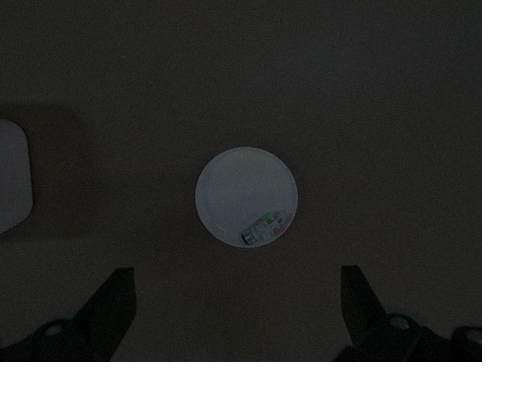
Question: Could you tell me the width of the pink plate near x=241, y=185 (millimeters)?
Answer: 184mm

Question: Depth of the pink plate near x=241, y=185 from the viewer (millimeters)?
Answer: 645mm

